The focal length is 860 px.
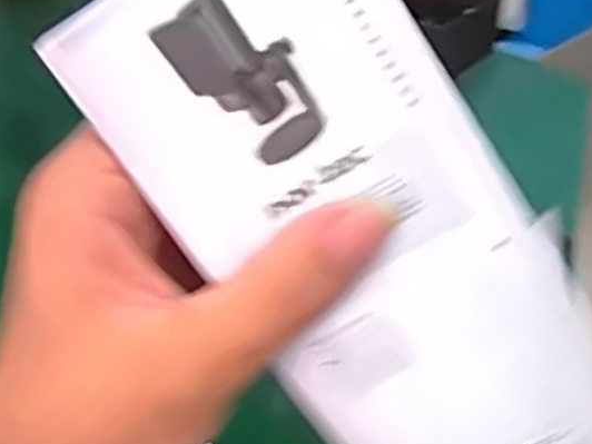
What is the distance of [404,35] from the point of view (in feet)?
0.634

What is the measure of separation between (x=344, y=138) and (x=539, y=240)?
0.054 m

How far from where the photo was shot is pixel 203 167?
7.98 inches

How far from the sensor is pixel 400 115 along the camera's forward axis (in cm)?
20.0

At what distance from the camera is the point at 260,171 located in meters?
0.203

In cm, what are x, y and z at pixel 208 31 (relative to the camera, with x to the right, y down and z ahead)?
(-1.9, -4.2, 18.9)

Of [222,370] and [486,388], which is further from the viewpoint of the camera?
[486,388]

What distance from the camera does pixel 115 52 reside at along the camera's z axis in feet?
0.629

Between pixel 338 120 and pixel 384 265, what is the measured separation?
3.9 centimetres

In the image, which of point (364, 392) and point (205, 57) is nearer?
point (205, 57)

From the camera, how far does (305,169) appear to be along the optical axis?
20.5 centimetres

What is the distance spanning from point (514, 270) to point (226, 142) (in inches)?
3.07

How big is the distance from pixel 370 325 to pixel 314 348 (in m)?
0.016

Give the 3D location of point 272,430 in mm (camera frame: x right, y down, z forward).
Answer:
(-17, 147, 611)

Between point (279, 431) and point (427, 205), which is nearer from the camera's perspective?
point (427, 205)

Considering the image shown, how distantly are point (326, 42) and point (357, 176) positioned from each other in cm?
3.3

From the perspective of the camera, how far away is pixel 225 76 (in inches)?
7.61

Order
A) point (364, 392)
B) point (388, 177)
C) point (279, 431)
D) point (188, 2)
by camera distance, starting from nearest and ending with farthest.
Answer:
point (188, 2), point (388, 177), point (364, 392), point (279, 431)

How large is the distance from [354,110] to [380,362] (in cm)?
6.8

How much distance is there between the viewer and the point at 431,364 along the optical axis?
0.747ft

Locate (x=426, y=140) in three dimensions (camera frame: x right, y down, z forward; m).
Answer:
(0.030, -0.019, 0.203)

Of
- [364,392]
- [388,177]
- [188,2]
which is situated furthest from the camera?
[364,392]

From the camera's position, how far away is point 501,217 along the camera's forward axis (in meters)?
0.209
